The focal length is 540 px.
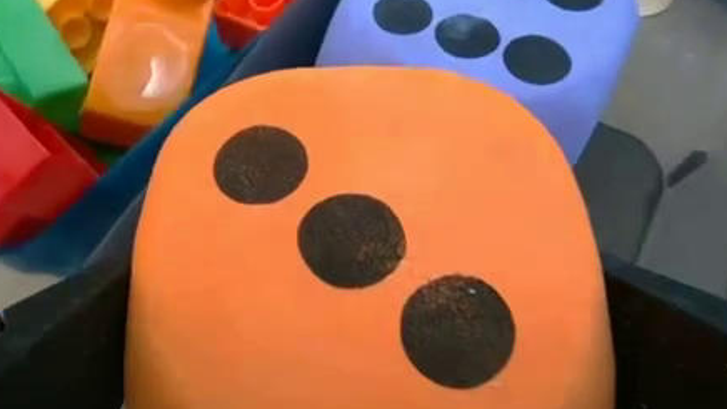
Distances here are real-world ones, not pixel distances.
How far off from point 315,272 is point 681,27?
24.8 cm

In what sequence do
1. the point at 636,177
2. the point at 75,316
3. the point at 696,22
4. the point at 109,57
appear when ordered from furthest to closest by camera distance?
the point at 696,22 → the point at 636,177 → the point at 109,57 → the point at 75,316

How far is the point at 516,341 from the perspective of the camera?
0.080 metres

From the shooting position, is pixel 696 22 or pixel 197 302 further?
pixel 696 22

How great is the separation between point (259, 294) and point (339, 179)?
0.074 feet

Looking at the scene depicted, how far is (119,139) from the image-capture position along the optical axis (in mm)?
157

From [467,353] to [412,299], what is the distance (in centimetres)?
1.0

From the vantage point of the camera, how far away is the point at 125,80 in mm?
151

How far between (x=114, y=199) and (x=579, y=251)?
0.387ft

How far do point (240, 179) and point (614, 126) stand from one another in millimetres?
193

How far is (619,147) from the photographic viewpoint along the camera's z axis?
227 mm

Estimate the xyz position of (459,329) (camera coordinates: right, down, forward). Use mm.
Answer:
(13, 17, 79)

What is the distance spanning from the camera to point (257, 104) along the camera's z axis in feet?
0.311

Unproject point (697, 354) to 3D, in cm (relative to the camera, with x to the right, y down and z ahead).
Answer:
(4.4, 2.0, 7.8)

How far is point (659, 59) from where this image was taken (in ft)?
0.814

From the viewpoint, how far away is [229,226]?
8.3cm

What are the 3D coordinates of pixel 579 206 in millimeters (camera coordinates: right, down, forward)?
(34, 0, 91)

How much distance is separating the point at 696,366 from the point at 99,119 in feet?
0.496

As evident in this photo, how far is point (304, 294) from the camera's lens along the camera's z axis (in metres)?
0.079

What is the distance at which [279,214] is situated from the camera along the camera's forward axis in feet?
0.277

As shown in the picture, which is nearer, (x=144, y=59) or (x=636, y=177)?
(x=144, y=59)

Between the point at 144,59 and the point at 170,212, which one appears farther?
the point at 144,59

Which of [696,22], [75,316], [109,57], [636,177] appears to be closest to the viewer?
[75,316]
